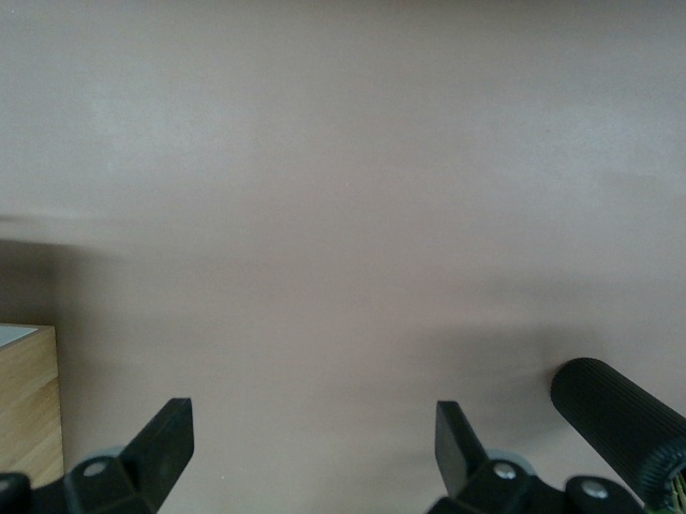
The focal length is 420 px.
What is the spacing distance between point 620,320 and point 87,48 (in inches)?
30.88

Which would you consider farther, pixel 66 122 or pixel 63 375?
pixel 63 375

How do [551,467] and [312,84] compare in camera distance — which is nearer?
[312,84]

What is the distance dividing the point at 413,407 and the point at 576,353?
0.793 feet

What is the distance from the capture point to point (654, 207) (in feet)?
1.784

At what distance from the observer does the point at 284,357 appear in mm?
580

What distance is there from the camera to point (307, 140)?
528mm

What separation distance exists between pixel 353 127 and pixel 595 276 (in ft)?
1.256

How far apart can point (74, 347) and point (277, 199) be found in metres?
0.357

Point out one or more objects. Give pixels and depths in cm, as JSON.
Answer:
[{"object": "box", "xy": [27, 407], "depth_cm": 53.1}, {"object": "black ribbed cylinder", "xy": [622, 423], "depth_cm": 44.7}]

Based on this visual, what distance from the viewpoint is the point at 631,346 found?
57.8 cm

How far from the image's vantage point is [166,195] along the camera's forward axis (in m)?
0.539

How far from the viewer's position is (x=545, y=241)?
552mm

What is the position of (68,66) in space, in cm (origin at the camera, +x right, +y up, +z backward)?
(-34.6, 23.9, -51.1)

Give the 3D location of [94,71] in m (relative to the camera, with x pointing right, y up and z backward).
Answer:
(-0.313, 0.234, -0.512)

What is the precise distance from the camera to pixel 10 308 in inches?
22.32

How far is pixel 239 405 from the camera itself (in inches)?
23.33
